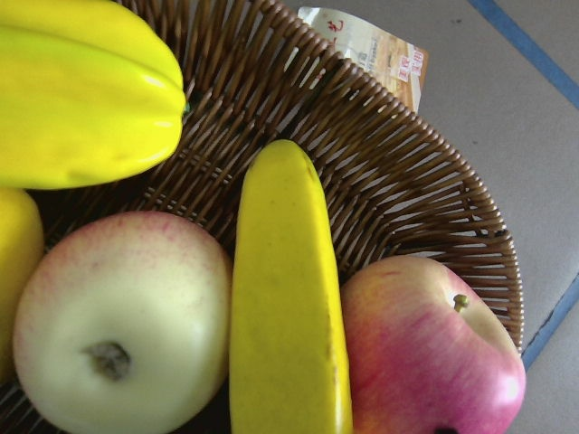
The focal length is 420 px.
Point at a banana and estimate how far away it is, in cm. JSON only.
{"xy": [288, 356], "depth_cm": 13.0}
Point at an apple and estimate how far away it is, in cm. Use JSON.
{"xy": [437, 365], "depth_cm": 14.1}
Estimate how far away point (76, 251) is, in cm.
13.7
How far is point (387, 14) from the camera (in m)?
0.213
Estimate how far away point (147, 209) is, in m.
0.190
